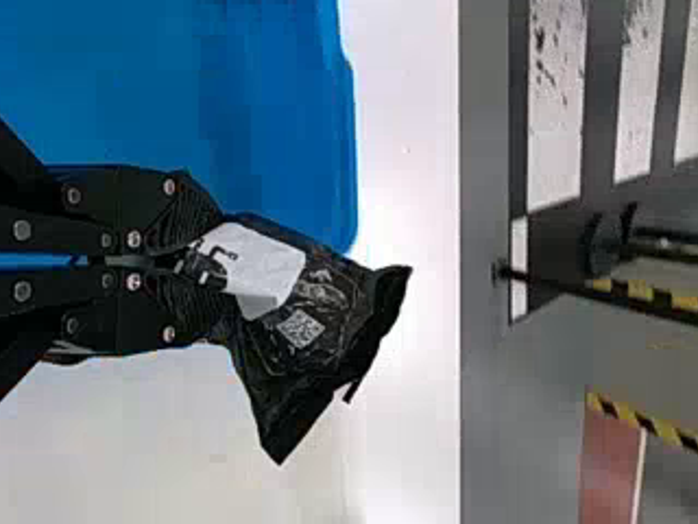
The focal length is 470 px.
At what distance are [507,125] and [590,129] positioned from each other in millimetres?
606

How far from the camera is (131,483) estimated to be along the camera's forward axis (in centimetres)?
32.1

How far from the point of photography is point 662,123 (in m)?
2.433

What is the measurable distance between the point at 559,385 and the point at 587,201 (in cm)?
89.8

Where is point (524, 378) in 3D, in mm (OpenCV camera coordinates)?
(780, 519, 2048)

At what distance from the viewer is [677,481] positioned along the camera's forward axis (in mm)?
3716

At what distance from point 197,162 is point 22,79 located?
0.096 m

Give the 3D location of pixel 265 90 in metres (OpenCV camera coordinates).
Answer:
(-0.053, -0.110, 0.305)

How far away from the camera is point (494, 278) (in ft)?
5.850

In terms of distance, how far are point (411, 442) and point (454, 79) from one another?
359 mm

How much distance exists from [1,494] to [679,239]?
2.711 metres

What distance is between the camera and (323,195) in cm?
29.2

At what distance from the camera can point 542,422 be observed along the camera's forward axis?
222.2 centimetres

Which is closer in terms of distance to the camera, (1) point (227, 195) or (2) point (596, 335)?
(1) point (227, 195)

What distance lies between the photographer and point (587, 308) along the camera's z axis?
2.286 m

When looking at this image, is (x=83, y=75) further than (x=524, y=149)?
No

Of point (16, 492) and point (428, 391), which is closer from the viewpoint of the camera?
point (16, 492)

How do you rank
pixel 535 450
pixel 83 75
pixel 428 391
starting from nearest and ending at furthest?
pixel 83 75 → pixel 428 391 → pixel 535 450

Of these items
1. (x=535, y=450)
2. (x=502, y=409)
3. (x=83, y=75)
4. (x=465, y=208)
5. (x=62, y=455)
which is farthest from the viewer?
(x=535, y=450)

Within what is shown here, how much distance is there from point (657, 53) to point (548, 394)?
1787 mm

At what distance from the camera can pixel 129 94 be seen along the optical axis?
0.278 meters

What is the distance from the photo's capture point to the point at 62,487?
0.297 metres

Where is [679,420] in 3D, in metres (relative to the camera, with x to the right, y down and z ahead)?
(1.536, 0.737, 2.090)
